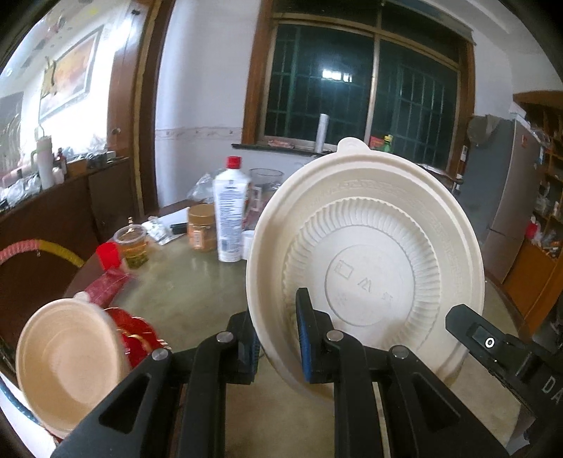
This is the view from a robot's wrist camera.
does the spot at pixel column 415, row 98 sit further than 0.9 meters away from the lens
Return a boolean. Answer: True
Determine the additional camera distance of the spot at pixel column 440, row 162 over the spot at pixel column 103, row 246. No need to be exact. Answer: 1.1 meters.
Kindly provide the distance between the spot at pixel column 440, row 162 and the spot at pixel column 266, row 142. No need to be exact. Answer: 1.6 meters.
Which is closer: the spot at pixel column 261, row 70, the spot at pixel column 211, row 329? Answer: The spot at pixel column 211, row 329.
